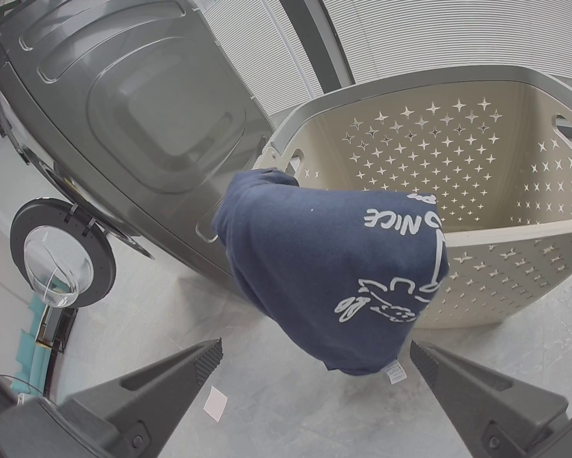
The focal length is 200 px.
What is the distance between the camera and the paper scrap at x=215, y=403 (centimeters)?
Maybe 41.3 centimetres.
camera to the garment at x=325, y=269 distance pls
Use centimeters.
Maybe 11.3 centimetres.
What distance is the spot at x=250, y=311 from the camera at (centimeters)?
The camera is 54.1 centimetres from the spot at x=250, y=311.
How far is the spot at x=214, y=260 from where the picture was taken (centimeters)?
Looks like 37.9 centimetres.
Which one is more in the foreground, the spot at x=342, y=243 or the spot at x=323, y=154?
That's the spot at x=342, y=243.
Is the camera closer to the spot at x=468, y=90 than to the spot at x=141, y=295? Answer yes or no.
yes
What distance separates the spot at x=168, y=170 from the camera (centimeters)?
Maybe 30.3 centimetres.
